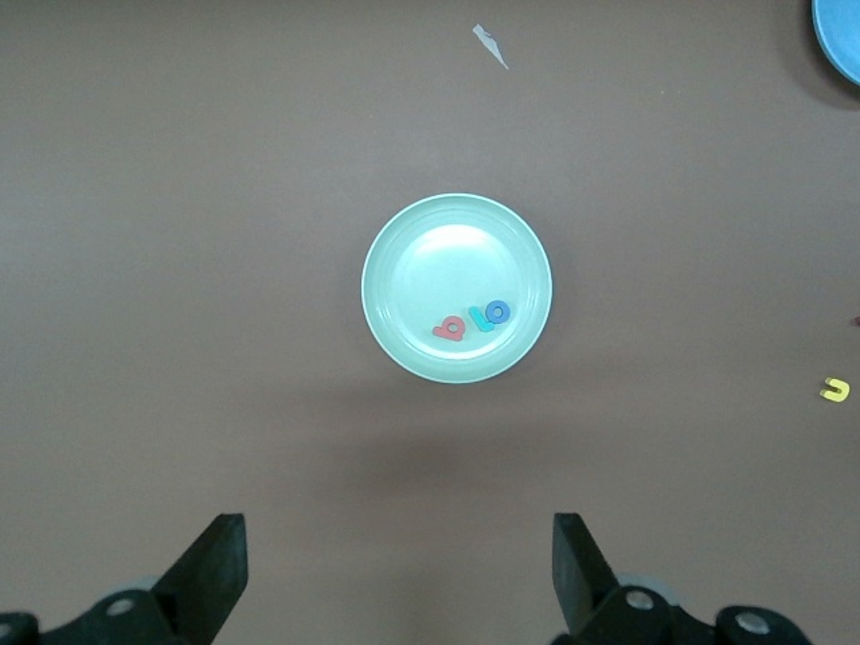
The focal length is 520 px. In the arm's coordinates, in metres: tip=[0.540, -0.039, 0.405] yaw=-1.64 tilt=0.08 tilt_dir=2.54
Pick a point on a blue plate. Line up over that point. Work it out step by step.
Blue plate: at (454, 278)
Where the gripper would land: (439, 327)
Gap right in the image ≈ 0.017 m
Gap up in the image ≈ 0.052 m
Image right, in the arm's axes = (cos(yaw), sin(yaw)) = (cos(-1.64), sin(-1.64)) = (-0.069, -0.998)
Image up, in the arm's axes = (-sin(yaw), cos(yaw)) = (0.998, -0.069)
Move = gap right × image right + gap up × image up = 0.017 × (-0.069, -0.998) + 0.052 × (0.998, -0.069) = (0.051, -0.021) m
Target = tip + move = (0.540, -0.039) + (0.051, -0.021) = (0.591, -0.060) m
Distance to move = √(0.051² + (-0.021)²) = 0.055 m
Lined up before moving (within 0.02 m)? 0.055 ≥ 0.02, so no
